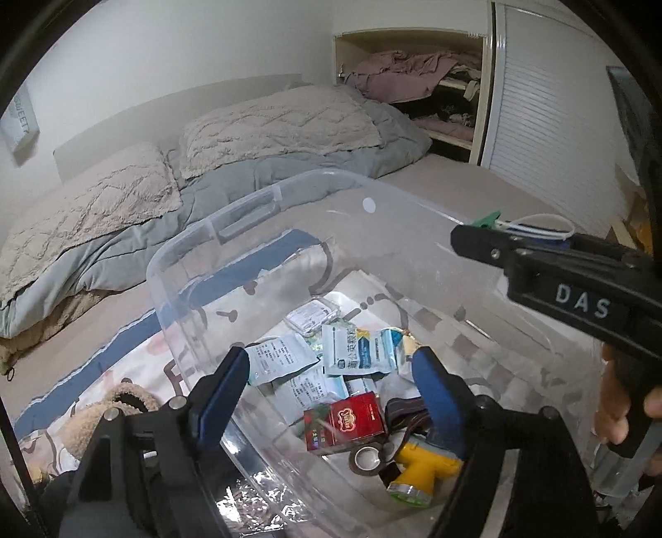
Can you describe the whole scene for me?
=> This is a bedroom with a large bed covered in grey and beige bedding, and an open cupboard full of folded fabric in the corner. In front, a see-through plastic container holds a small jumble of items, with the dark jaws of a gripper reaching towards it. A hand is visible at the right edge, near a black part marked DAS.
From where the camera sits, does the yellow torch at <422, 466> lie nearer than the point at <466, 359>? Write 1 for yes and 0 for no.
=> 1
For this image, determine the depth of the packets at <356, 350>. Use m. Round it. Use a full sentence.
=> The packets at <356, 350> have a depth from the camera of 0.31 m.
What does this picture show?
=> A gripper is held over a clear plastic tub containing small packets, a red box and a yellow item, with a bed behind it.
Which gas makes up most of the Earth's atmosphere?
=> Nitrogen
What distance separates the red box at <346, 420> from the camera, in m? Round it. Use a full sentence.
=> Measured from the camera, the red box at <346, 420> is 0.25 m away.
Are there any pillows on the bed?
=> Yes, there are.
